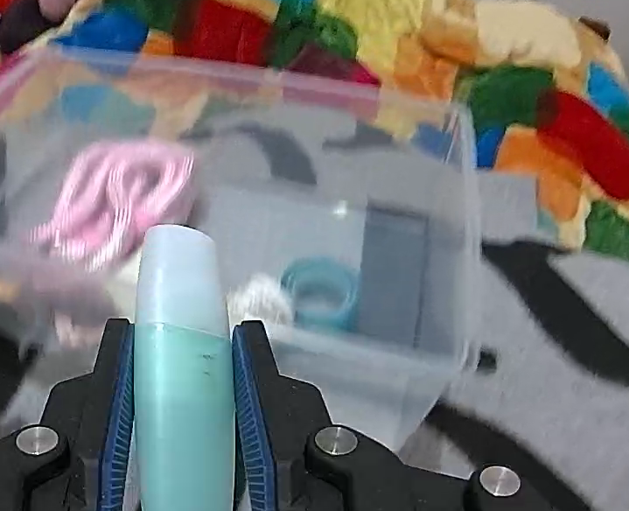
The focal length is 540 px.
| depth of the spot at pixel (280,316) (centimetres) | 22.6 |
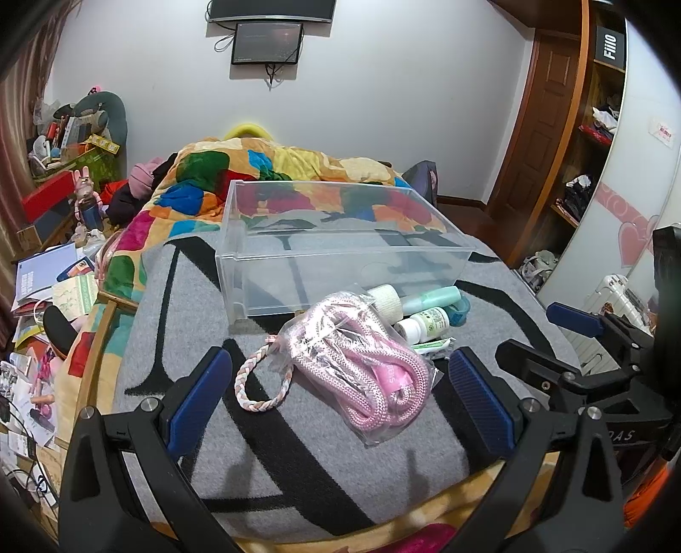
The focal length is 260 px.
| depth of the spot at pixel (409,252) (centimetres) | 22.8 |
